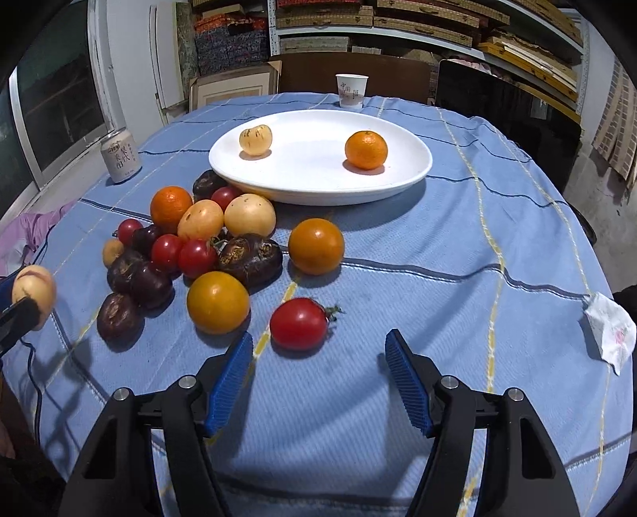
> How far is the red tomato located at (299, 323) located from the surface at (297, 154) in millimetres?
236 millimetres
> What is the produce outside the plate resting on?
A table covered with a blue cloth
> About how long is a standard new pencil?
About 19 cm
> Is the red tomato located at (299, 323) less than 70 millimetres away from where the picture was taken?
No
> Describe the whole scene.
A pile of red, orange, pale yellow and dark brown produce sits beside a white oval plate that holds two round pieces. A black gripper with blue pads reaches in from the front, and a can, a paper cup and a crumpled tissue are also around. Behind them are shelves stacked with flat boxes, and there is a window on the left.
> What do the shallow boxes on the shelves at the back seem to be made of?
Cardboard or wood
